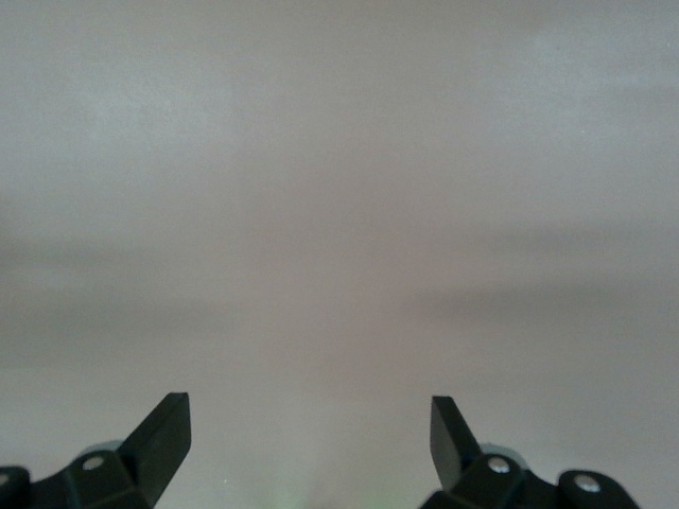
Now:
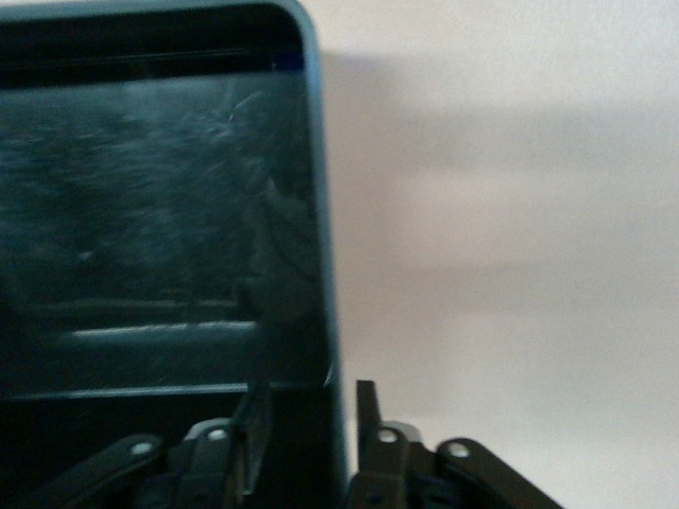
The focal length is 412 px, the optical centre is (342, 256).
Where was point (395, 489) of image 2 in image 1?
on the gripper
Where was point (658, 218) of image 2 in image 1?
[512, 203]
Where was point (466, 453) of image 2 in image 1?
on the gripper
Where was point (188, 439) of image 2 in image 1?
on the gripper
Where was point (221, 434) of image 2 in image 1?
on the gripper
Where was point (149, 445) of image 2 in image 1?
on the gripper
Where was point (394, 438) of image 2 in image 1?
on the gripper
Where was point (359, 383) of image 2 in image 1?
on the gripper
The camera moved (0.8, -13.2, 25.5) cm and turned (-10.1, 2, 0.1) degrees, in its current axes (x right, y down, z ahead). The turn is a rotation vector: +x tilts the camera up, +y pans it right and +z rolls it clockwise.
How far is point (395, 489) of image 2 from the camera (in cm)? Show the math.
In image 1: it moves with the camera, so can't triangulate
Depth by eye ~ 8.9 cm
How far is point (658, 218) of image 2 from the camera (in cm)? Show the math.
In image 1: (512, 203)
Lens distortion: small
Without the rotation = (512, 203) rotated by (10.1, -2, -0.1) degrees = (501, 128)
Parallax in x = 501 - 658 = -157 px
Pixels from centre = 501 - 342 = 159 px
Depth = (focal length * move right - pixels from centre * move ahead) / parallax = (412 * 0.8 - 159 * 25.5) / (-157) = (329.6 - 4054.5) / (-157) = -3724.9 / (-157) = 23.7 cm
